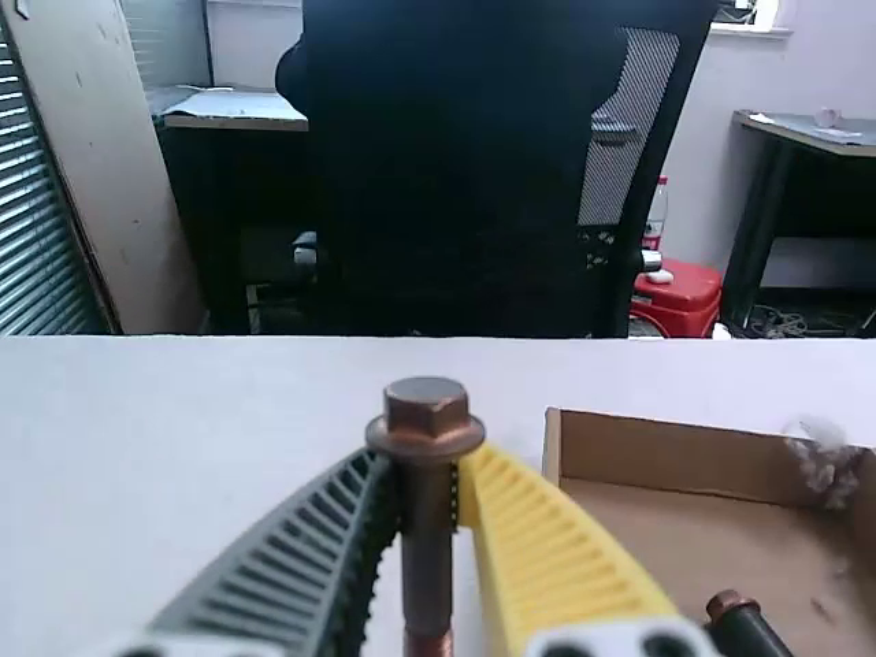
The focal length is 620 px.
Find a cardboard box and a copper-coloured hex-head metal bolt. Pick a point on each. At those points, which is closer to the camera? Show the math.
Cardboard box: pixel (713, 507), depth ≈ 31.3 cm
Copper-coloured hex-head metal bolt: pixel (424, 430), depth ≈ 11.8 cm
Compare the depths: 11.8 < 31.3
Answer: copper-coloured hex-head metal bolt
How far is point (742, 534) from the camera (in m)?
0.301
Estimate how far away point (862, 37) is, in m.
1.831
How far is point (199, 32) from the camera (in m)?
1.729
